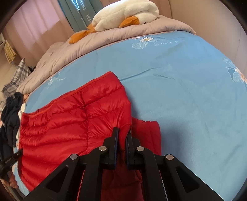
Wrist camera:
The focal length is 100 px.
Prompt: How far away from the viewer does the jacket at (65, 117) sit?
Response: around 0.158 metres

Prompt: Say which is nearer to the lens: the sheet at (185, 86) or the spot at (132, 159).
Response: the spot at (132, 159)

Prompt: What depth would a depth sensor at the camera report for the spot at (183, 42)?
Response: around 0.289 metres

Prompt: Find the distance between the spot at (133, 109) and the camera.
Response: around 0.192 metres

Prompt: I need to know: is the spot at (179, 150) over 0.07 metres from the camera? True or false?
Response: true

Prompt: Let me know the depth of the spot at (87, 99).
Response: around 0.167 metres

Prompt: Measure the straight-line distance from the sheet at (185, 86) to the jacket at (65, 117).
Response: around 0.266 metres

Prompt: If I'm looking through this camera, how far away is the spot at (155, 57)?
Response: around 0.270 metres

